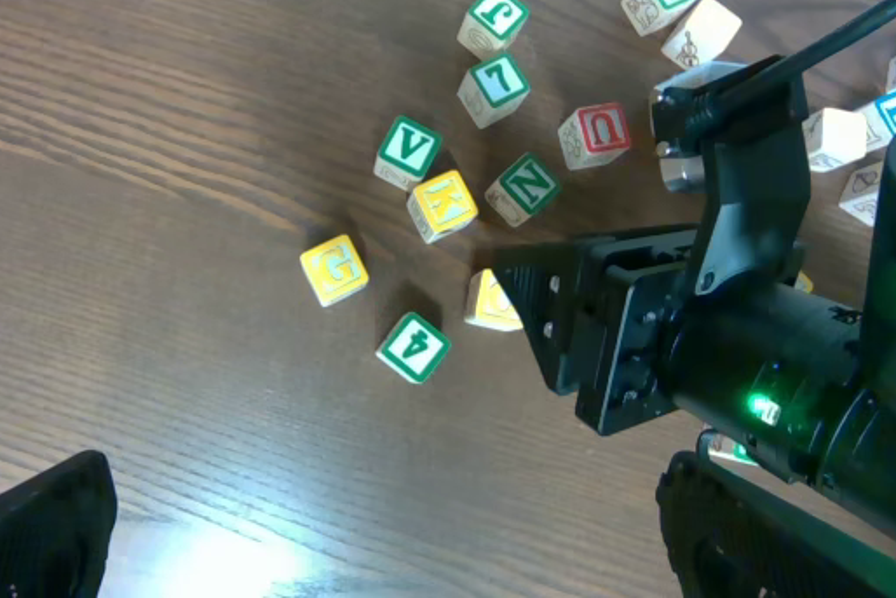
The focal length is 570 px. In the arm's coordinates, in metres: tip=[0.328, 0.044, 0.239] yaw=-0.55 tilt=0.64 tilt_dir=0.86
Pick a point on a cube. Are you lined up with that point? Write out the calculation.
Cube: at (415, 346)
Where the gripper would land, going straight down: (331, 413)
Error right in the image ≈ 0.046 m
Error up in the image ≈ 0.039 m
Image right, in the arm's axes = (cos(yaw), sin(yaw)) = (cos(-0.55), sin(-0.55)) = (0.853, -0.523)
Image up, in the arm's axes = (-sin(yaw), cos(yaw)) = (0.523, 0.853)
Move = error right · image right + error up · image up = 0.046 · (0.853, -0.523) + 0.039 · (0.523, 0.853) = (0.060, 0.009) m
Goal = tip + move = (0.328, 0.044) + (0.060, 0.009) = (0.388, 0.053) m
Distance to move = √(0.060² + 0.009²) = 0.061 m
Lined up (within 0.02 m)? 0.061 ≥ 0.02, so no
